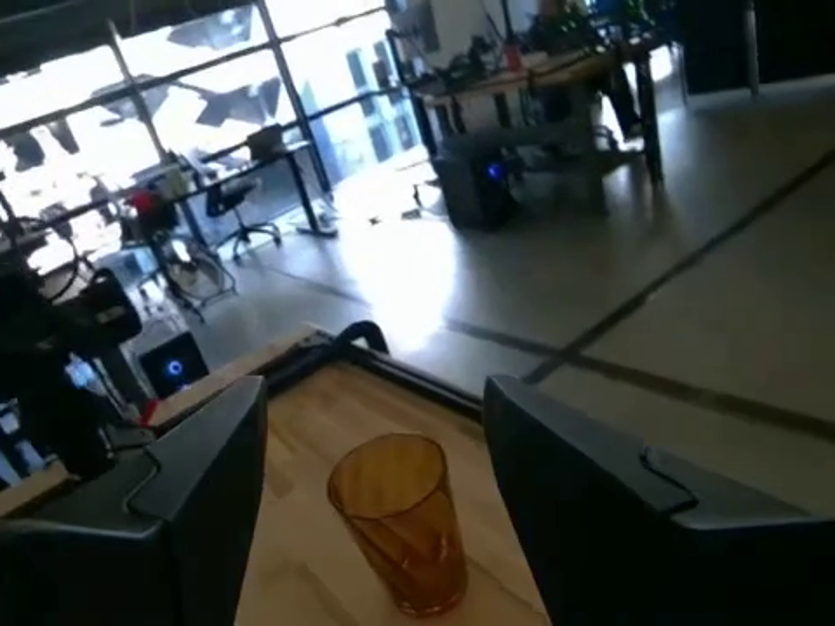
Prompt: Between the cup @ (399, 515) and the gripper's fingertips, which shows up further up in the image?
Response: the gripper's fingertips

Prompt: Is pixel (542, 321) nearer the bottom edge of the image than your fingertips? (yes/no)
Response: no

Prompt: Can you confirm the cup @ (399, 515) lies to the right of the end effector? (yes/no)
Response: yes

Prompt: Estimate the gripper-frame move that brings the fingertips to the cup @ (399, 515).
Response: 3.1 centimeters right, 20.1 centimeters down, 20.4 centimeters forward

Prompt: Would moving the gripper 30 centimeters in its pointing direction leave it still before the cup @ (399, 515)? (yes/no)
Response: no

